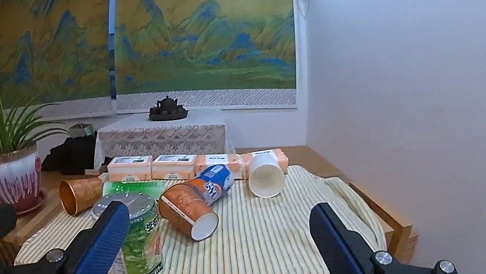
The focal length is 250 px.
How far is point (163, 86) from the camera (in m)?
1.936
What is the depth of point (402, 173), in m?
0.832
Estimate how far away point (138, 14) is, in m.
1.794
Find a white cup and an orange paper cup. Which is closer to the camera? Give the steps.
White cup: at (266, 174), depth ~ 50.6 cm
Orange paper cup: at (186, 209), depth ~ 36.6 cm
Comparison: 36.6 < 50.6
Answer: orange paper cup
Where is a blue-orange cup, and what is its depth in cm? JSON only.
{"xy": [214, 180], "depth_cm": 47.3}
